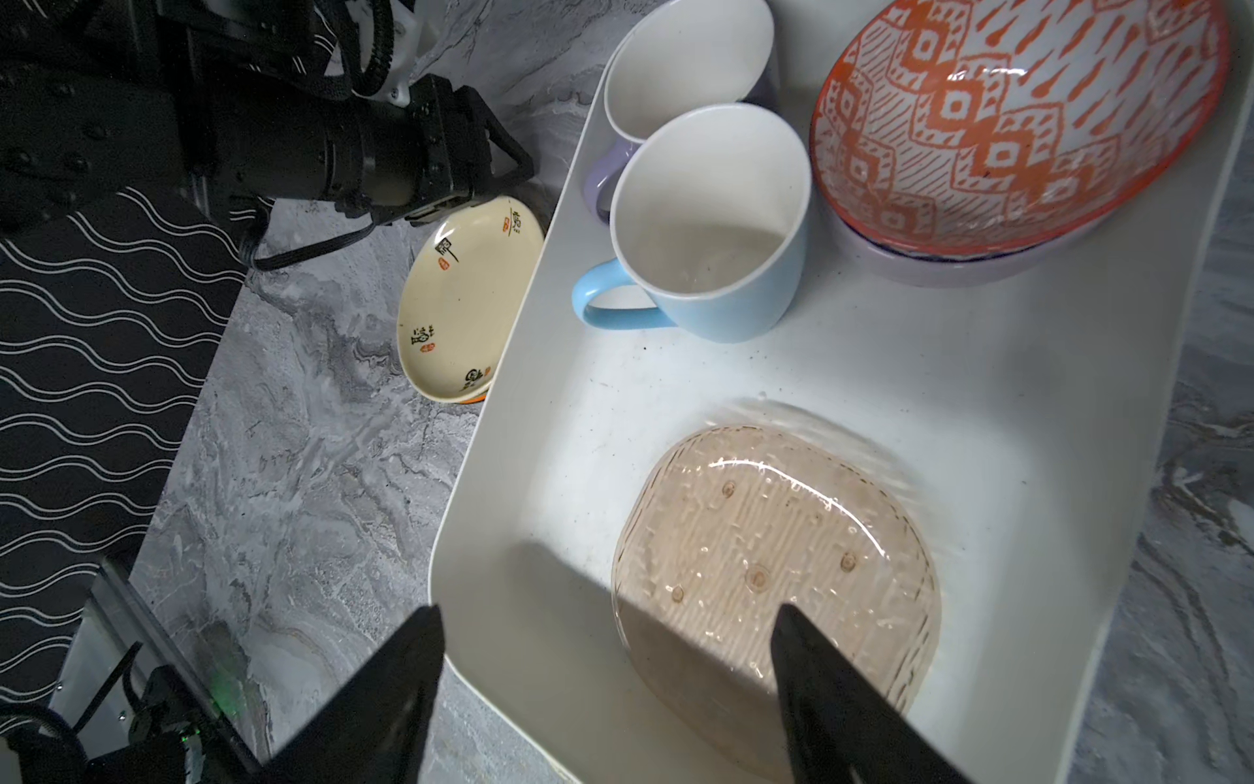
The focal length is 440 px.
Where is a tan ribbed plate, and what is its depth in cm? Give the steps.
Pixel: (780, 543)
Edge pixels: (696, 730), (855, 465)
Size in pixels = √((855 - 696)² + (730 - 465)²) = 309 px
Actual size ≈ 15.6 cm
Distance = focal length · actual size / size in pixels = 440 · 15.6 / 309 = 22.2 cm
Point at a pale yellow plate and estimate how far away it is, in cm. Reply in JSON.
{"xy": [469, 306], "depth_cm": 35.9}
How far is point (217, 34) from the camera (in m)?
0.190
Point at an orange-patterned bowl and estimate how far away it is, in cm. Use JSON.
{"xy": [1004, 123], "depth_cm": 19.6}
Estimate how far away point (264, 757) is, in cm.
36.7
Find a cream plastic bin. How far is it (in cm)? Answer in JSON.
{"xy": [474, 475], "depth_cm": 25.0}
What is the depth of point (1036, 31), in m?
0.181
